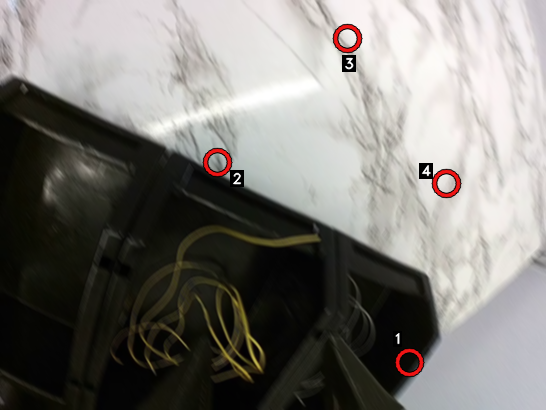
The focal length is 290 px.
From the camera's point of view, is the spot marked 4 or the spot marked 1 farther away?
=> The spot marked 4
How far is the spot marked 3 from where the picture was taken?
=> Approximately 20.3cm
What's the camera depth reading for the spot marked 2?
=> Approximately 20.0cm
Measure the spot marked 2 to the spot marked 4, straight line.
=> Approximately 22.4cm
